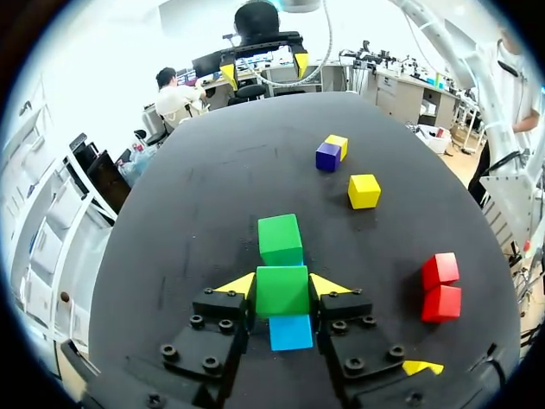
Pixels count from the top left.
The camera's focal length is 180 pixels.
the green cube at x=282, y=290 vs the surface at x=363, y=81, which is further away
The surface at x=363, y=81.
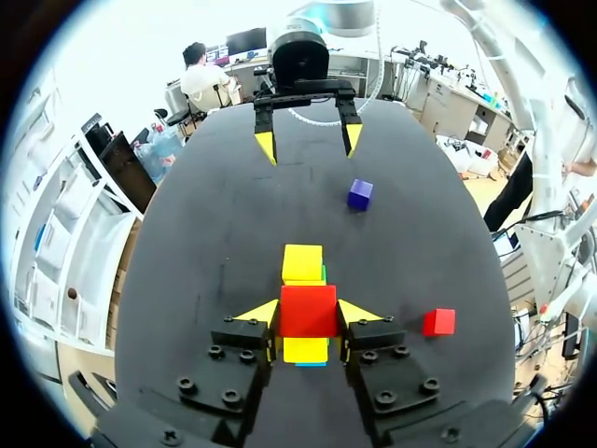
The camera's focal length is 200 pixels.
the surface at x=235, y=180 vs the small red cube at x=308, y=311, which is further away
The surface at x=235, y=180.
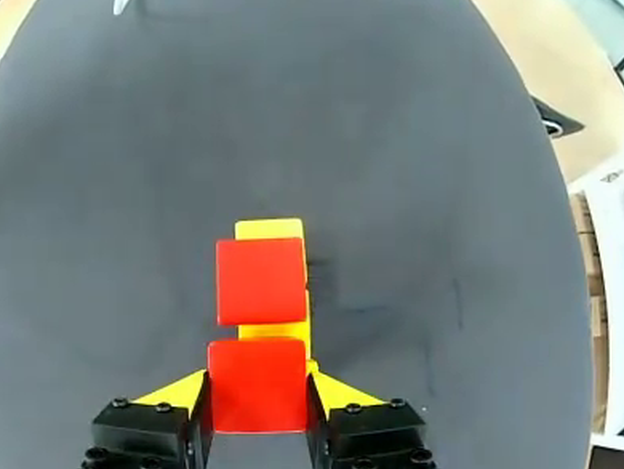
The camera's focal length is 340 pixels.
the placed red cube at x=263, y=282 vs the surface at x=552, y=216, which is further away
The surface at x=552, y=216.
